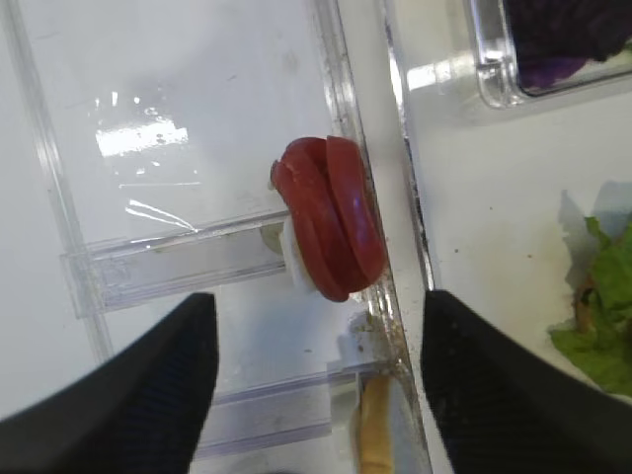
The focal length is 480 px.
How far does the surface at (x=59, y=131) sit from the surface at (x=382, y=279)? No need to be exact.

About 0.20 metres.

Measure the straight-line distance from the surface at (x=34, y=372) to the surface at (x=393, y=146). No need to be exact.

About 0.25 metres.

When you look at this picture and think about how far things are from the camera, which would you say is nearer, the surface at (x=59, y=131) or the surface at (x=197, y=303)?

The surface at (x=197, y=303).

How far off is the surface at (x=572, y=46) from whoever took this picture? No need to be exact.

About 0.25 metres.

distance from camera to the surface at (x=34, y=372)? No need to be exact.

About 0.30 metres.

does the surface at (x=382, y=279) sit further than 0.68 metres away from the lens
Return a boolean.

False

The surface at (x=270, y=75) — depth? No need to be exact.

About 0.27 metres.

